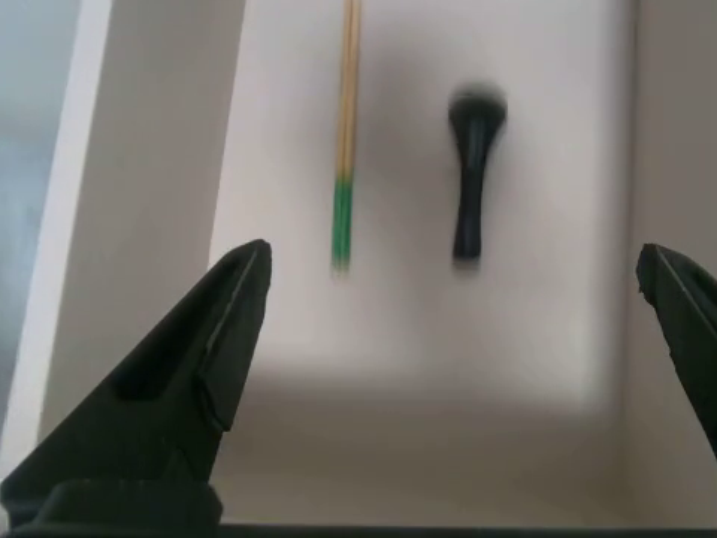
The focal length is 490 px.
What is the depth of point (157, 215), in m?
0.326
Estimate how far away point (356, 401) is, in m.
0.382
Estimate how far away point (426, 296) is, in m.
0.391
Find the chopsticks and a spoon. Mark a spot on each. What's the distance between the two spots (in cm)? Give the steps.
Chopsticks: pixel (344, 142), depth ≈ 40.5 cm
Spoon: pixel (471, 172), depth ≈ 38.9 cm
Gap across the image ≈ 10.7 cm
Depth gap = 40.5 - 38.9 = 1.6 cm
Distance = sqrt(gap across the image^2 + depth gap^2) = sqrt(10.7^2 + 1.6^2) = 10.8 cm
